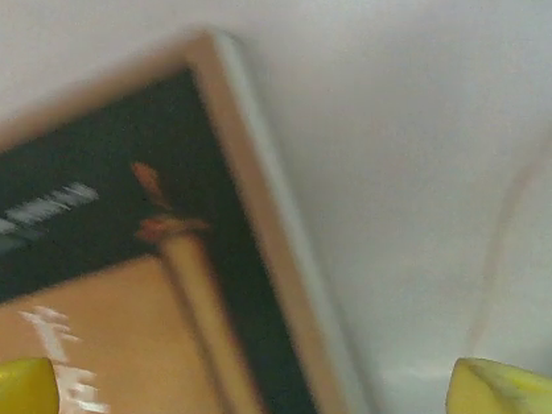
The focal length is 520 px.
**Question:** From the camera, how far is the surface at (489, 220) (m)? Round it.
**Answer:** About 0.12m from the camera.

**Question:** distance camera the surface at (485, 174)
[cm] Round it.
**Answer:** 12cm or so.

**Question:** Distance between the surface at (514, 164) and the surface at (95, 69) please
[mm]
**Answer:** Roughly 104mm.

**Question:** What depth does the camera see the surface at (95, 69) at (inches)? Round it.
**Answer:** The camera is 5in from the surface at (95, 69).

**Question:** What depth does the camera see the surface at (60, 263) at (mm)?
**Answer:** Estimated at 129mm.

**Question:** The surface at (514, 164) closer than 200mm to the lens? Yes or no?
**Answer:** yes

